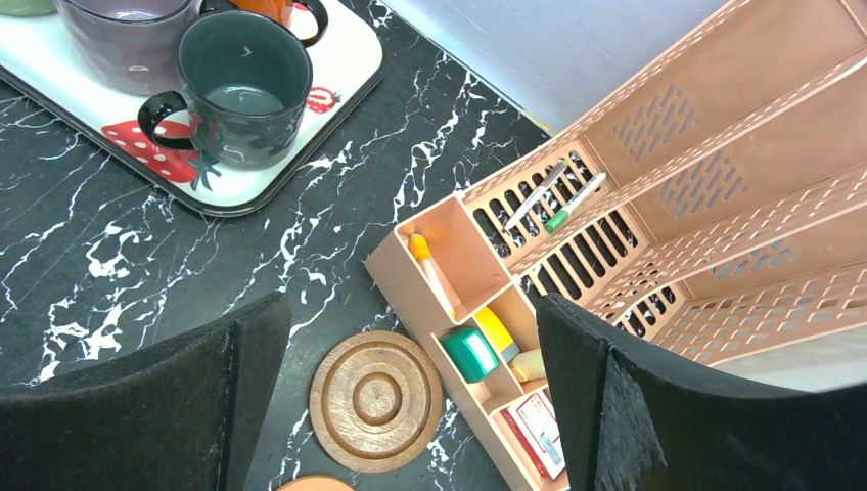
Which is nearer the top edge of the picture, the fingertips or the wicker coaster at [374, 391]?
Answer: The fingertips are closer to the top edge than the wicker coaster at [374, 391].
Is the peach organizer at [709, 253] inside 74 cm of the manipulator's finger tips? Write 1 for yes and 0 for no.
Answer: 1
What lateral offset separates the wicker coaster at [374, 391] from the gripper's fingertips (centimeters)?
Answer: About 4.0 cm left, I think.
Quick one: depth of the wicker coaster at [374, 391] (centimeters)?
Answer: Close to 35.9 cm.
